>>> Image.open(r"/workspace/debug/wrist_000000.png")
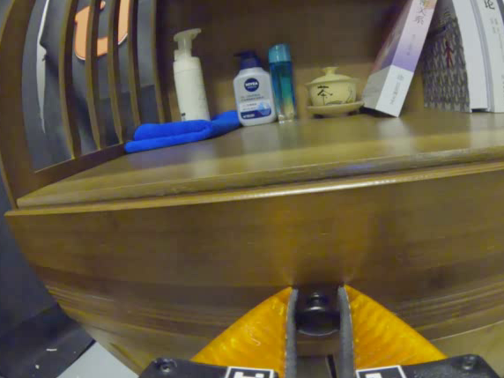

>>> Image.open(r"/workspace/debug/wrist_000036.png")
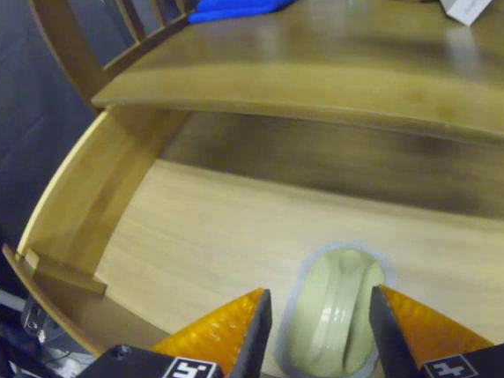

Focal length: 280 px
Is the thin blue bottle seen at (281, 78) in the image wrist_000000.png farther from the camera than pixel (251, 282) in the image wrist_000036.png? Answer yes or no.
Yes.
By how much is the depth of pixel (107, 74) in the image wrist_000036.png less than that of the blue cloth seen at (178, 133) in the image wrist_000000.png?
8.4 cm.
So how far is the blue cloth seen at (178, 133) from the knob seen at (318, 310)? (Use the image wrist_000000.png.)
30.3 cm.
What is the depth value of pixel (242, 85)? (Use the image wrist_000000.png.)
41.4 cm.
